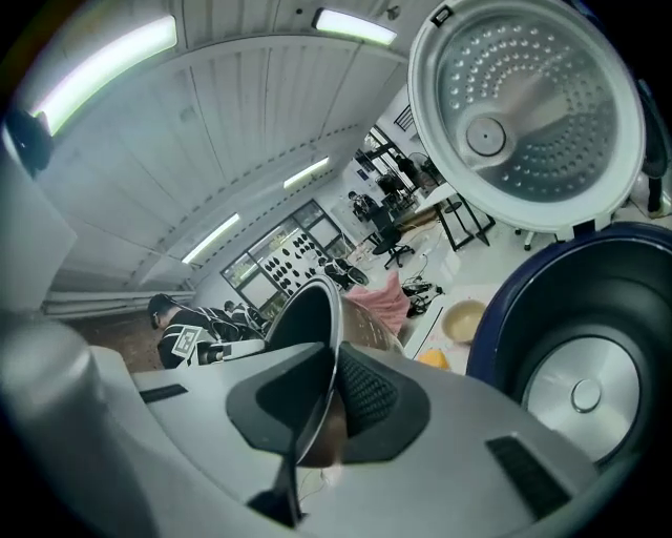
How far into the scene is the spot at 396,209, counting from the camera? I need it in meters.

4.73

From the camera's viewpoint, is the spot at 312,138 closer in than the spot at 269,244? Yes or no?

yes

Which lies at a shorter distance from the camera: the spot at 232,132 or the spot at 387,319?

spot at 387,319

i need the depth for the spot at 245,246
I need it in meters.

3.95

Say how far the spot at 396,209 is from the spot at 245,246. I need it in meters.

4.64

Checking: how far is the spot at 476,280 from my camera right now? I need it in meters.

1.19

